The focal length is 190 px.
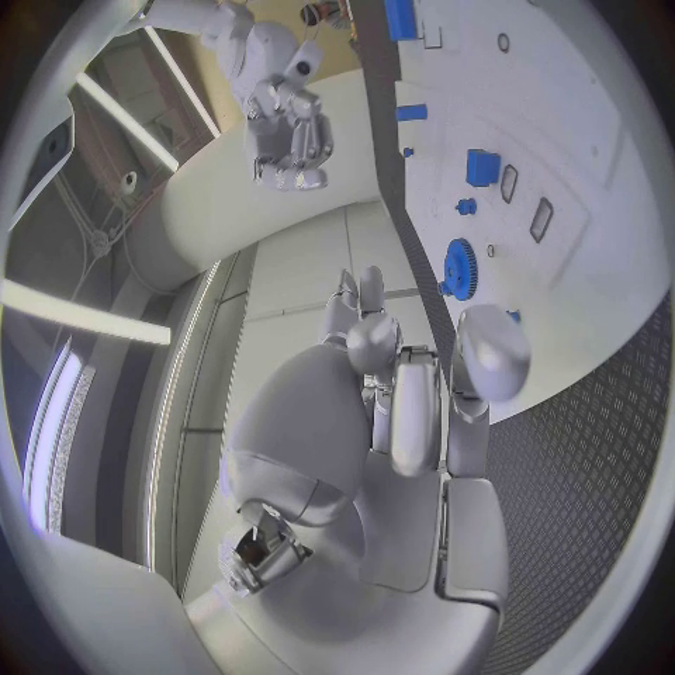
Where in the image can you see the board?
(563, 142)

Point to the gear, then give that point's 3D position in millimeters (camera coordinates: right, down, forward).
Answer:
[459, 263], at (136, -69, 186)

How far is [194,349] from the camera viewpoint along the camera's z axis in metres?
1.43

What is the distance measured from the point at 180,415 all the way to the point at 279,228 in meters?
1.47

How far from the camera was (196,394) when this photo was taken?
135.5 centimetres

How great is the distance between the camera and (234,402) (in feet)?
3.21

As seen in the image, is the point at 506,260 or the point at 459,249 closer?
the point at 506,260

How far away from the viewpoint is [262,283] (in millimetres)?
1252

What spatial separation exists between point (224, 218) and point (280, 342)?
835 millimetres

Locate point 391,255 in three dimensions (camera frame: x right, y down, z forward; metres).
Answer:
(0.331, -0.431, 1.148)

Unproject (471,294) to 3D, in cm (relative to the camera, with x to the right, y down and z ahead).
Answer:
(15.0, -4.1, 18.4)

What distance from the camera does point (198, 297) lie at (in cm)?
137.5

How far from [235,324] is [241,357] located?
0.57 metres

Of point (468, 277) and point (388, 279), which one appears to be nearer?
point (468, 277)

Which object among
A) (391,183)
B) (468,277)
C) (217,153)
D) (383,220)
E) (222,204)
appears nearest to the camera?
(468,277)

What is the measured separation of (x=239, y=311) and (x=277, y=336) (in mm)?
741

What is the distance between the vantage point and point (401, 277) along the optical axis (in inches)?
42.40

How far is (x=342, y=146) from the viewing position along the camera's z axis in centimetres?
100.7

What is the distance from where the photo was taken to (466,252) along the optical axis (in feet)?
0.56
